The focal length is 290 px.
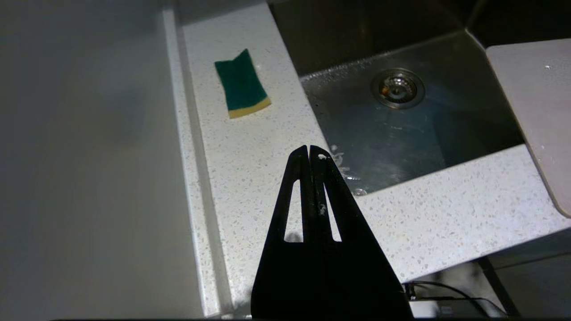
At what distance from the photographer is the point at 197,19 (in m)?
0.517

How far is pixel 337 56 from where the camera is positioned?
68.2cm

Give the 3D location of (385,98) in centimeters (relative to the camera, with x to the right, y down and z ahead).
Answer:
(22.6, -14.1, 66.0)

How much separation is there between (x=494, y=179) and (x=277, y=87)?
0.964 ft

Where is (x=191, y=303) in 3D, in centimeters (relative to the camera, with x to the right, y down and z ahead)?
(-8.3, 12.5, 25.0)

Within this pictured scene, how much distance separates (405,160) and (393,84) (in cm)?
20.0

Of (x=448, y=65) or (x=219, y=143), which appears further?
(x=448, y=65)

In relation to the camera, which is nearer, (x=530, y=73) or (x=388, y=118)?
(x=530, y=73)

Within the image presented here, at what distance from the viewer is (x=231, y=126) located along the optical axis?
0.398 m

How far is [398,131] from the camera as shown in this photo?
618 millimetres

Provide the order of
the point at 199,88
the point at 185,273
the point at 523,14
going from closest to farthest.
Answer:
the point at 185,273 < the point at 199,88 < the point at 523,14

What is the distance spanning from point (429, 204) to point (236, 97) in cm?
28.7

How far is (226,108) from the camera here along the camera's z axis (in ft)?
1.356

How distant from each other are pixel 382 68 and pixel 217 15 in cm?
39.7

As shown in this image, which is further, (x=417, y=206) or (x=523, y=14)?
(x=523, y=14)

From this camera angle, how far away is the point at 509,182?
12.72 inches

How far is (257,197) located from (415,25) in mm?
576

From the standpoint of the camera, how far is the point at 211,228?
1.002 ft

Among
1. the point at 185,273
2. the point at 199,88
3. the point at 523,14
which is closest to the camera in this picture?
the point at 185,273

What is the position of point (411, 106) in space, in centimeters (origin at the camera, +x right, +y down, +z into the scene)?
(27.7, -11.8, 64.3)

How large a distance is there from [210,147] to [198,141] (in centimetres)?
1.9

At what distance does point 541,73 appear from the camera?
38.8 centimetres

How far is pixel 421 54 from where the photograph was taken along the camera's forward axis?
2.300 feet
